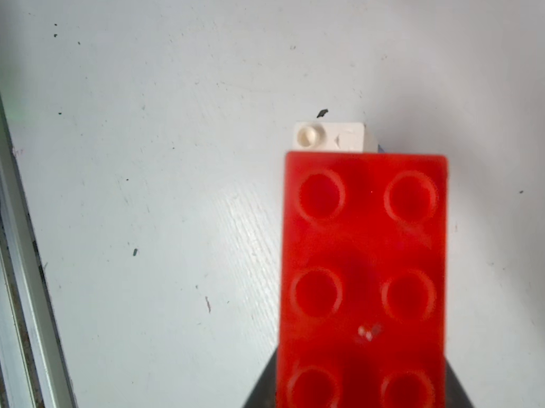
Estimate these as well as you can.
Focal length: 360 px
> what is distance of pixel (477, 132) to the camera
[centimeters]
18.6 centimeters
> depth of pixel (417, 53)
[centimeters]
20.3 centimeters
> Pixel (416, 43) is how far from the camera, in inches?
8.0 inches
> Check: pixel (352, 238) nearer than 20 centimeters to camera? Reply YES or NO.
YES
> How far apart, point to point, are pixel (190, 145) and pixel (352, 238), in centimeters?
22.1 centimeters
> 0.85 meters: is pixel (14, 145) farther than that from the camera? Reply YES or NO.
NO
